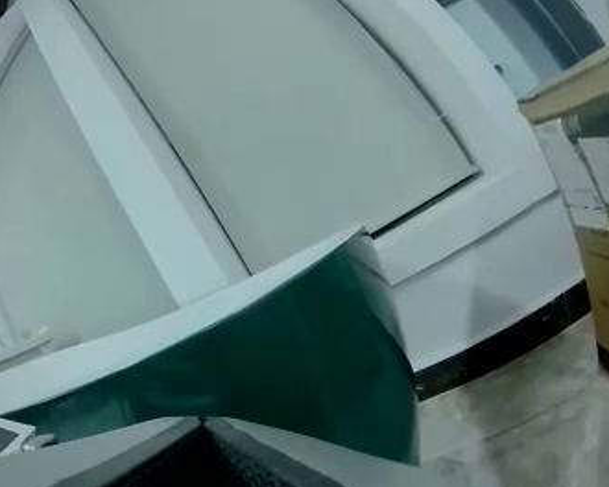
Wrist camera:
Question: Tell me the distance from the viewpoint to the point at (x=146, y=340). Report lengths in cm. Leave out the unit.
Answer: 72.6

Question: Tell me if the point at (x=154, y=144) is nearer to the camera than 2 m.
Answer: Yes

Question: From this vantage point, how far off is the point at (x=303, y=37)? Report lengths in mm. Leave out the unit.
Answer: 881

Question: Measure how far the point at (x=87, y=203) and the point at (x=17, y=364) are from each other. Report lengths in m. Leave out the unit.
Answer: 0.836

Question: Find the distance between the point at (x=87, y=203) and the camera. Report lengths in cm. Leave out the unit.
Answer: 100.6

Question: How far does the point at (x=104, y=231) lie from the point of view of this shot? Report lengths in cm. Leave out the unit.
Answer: 100.4

